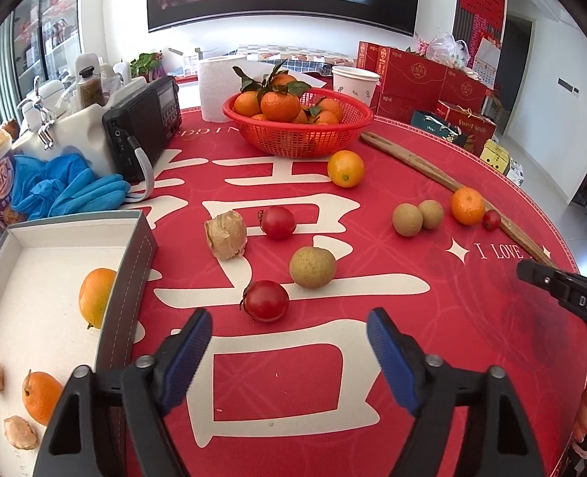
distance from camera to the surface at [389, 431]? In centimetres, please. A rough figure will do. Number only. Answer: 9
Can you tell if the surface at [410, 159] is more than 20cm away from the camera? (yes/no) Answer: Yes
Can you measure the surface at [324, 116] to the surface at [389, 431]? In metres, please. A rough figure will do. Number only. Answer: 0.28
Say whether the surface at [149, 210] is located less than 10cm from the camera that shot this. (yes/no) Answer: No
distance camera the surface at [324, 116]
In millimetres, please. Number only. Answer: 246
